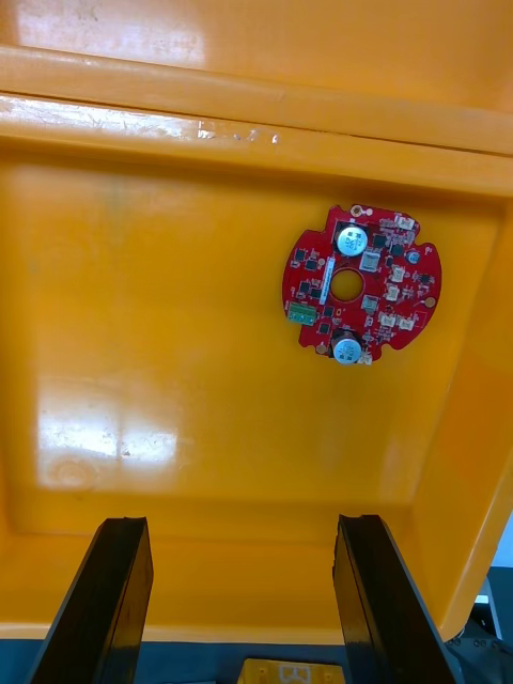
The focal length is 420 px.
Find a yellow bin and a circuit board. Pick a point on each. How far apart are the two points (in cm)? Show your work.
Yellow bin: pixel (152, 203), depth: about 23.2 cm
Circuit board: pixel (400, 289), depth: about 24.3 cm
Gap in the image plane: about 14.9 cm
Depth gap = 24.3 - 23.2 = 1.1 cm
Straight-line distance = sqrt(gap in the image plane^2 + depth gap^2) = sqrt(14.9^2 + 1.1^2) = 14.9 cm
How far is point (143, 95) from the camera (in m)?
0.158
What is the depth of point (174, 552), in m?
0.313
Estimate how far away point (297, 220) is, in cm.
23.9
